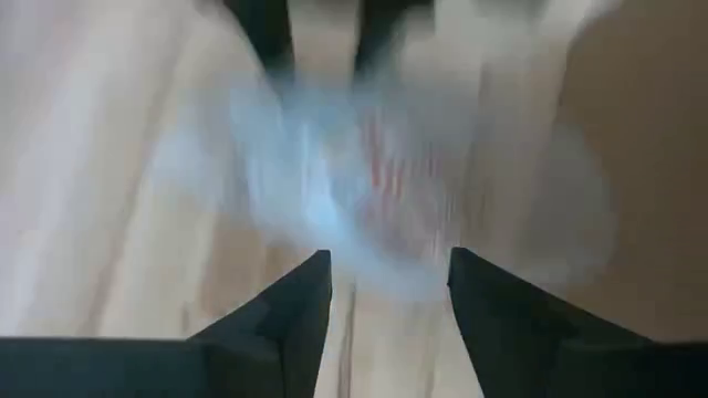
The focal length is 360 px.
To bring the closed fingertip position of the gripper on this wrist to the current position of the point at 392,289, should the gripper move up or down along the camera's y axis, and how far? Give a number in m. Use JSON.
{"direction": "down", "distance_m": 0.046}

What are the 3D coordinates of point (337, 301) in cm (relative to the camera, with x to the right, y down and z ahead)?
(-1.3, 7.1, 25.2)

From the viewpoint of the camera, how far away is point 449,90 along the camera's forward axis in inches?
11.34

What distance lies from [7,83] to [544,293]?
31.7 cm

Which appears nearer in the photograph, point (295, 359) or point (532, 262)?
point (295, 359)

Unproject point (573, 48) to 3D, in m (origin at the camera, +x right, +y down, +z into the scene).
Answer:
(0.189, -0.132, 0.310)

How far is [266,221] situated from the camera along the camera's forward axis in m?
0.249

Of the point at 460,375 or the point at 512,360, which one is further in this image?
the point at 460,375

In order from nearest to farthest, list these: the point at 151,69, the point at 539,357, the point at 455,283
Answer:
the point at 539,357 < the point at 455,283 < the point at 151,69

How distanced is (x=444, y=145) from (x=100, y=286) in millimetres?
256

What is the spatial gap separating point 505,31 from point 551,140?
10.1 centimetres

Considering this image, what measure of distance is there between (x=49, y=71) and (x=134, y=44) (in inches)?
2.15

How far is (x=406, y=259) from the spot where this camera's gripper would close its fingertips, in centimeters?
16.0

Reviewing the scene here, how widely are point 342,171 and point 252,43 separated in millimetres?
110

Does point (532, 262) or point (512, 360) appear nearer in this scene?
point (512, 360)

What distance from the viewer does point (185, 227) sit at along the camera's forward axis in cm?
23.8

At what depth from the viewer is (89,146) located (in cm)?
23.2

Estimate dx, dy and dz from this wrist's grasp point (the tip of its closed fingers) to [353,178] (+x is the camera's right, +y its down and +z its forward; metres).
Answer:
(-0.013, -0.034, 0.155)

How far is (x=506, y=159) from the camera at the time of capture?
290mm

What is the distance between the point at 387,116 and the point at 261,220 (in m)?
0.122

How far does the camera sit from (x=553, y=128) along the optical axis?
299 millimetres

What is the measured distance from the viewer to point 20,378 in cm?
3.5

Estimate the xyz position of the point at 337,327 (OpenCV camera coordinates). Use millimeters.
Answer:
(-13, 89, 249)

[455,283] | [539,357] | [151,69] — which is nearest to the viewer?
[539,357]

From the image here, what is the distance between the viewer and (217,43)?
0.257 metres

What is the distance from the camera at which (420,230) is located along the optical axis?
270mm

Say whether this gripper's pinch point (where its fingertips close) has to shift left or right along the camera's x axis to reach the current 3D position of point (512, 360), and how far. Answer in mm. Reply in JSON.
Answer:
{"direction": "right", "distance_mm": 21}
